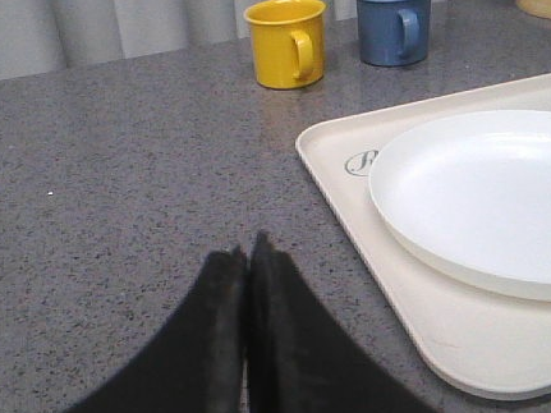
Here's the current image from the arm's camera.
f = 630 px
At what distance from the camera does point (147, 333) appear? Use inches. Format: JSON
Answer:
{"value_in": 13.6}
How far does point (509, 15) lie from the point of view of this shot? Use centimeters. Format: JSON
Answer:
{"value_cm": 70.3}
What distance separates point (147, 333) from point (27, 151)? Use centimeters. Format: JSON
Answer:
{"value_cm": 26.8}
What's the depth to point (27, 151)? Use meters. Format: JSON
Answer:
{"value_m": 0.537}
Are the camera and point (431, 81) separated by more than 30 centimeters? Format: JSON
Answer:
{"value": true}
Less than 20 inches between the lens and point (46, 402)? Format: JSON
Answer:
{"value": true}
